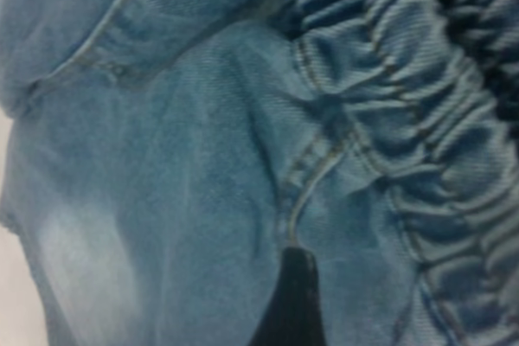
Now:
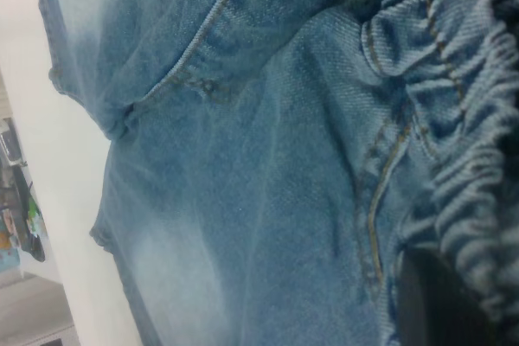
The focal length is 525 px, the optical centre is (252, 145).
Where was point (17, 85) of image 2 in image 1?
out of view
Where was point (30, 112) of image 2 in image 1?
out of view
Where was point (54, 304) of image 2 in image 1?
out of view
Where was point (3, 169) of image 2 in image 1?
out of view
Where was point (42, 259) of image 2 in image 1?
out of view
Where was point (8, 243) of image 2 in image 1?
out of view
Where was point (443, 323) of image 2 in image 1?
on the gripper
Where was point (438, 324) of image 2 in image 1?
on the gripper
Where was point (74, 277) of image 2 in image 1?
out of view
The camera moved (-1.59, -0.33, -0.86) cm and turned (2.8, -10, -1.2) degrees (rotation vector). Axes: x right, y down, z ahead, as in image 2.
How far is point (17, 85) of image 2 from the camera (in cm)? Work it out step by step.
In image 1: out of view, so can't triangulate
Depth by eye ≈ 79.3 cm
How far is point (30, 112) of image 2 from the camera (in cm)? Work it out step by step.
In image 1: out of view, so can't triangulate
Depth by eye ≈ 76.4 cm
